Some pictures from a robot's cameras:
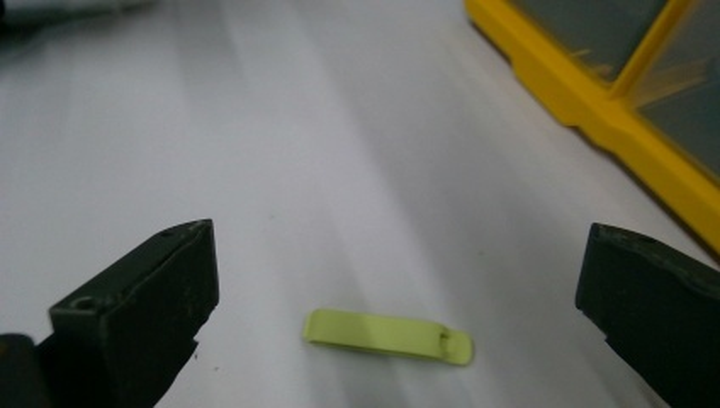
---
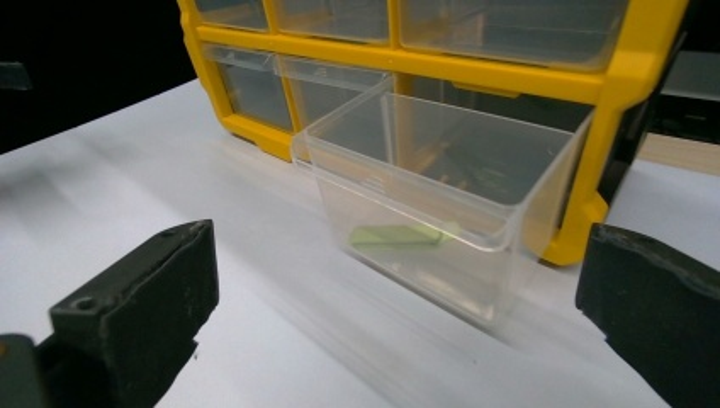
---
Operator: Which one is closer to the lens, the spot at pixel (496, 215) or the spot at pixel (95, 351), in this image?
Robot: The spot at pixel (95, 351)
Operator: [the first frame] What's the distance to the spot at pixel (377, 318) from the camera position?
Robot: 5.9 inches
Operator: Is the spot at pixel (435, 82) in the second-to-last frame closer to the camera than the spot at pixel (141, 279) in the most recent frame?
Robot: Nope
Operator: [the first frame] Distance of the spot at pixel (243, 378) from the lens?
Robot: 5.9 inches
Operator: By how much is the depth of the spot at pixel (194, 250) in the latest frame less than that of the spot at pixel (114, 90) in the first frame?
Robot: 6.9 inches
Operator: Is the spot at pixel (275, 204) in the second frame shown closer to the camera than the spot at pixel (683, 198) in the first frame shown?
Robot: Nope
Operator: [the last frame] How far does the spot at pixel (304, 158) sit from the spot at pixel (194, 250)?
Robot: 4.4 inches
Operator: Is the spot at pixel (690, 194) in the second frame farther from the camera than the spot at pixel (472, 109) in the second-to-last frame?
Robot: Yep
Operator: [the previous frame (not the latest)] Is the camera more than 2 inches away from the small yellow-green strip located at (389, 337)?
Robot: Yep
